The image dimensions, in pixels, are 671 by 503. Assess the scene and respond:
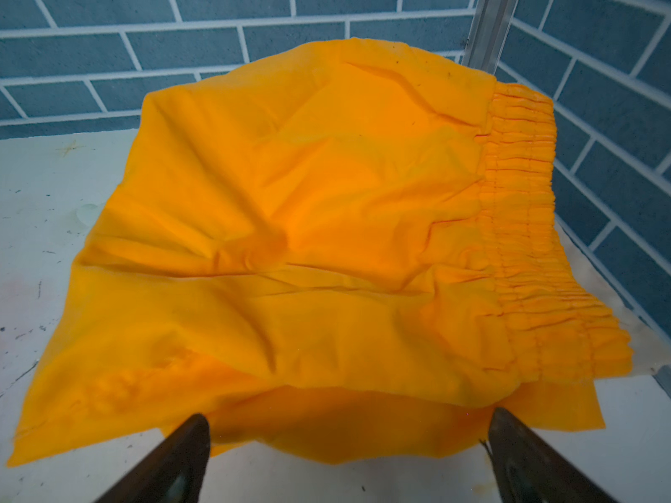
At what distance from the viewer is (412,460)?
0.459 feet

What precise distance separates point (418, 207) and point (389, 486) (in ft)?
0.469

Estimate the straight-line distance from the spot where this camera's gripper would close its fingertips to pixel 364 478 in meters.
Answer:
0.069

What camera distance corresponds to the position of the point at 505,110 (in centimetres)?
18.0

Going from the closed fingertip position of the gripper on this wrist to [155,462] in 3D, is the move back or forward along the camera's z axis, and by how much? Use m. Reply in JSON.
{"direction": "back", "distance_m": 0.025}

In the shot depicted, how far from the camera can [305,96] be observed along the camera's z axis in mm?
188

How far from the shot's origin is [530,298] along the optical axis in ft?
0.440

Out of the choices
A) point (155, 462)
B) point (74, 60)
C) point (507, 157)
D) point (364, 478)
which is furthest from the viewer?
point (74, 60)

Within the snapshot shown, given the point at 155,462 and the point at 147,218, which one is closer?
the point at 155,462

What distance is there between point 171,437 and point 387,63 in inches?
8.13

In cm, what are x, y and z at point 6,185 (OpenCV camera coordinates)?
(-32.9, -6.1, 29.6)

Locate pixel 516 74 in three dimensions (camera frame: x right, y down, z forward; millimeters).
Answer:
(217, -198, 340)

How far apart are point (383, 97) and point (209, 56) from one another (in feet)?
0.896

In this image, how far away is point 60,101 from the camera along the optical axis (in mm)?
359

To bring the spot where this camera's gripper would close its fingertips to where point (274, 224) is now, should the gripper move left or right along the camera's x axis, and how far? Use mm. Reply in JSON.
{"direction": "left", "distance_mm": 40}

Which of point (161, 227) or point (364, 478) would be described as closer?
point (364, 478)

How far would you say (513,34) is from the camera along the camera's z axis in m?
0.339

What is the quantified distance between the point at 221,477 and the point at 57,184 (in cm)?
32.3

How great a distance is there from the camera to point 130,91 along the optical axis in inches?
14.27

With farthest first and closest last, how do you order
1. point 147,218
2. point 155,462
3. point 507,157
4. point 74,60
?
1. point 74,60
2. point 507,157
3. point 147,218
4. point 155,462

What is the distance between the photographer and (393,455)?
13.6cm

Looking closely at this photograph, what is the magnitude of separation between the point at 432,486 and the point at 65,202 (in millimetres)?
368

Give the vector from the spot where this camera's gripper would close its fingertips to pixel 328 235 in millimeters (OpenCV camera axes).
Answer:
(-5, -63, 86)

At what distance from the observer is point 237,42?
1.129 ft

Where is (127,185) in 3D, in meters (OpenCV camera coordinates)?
(-0.114, -0.034, 0.160)

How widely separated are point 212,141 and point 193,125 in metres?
0.012

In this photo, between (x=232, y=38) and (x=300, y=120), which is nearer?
(x=300, y=120)
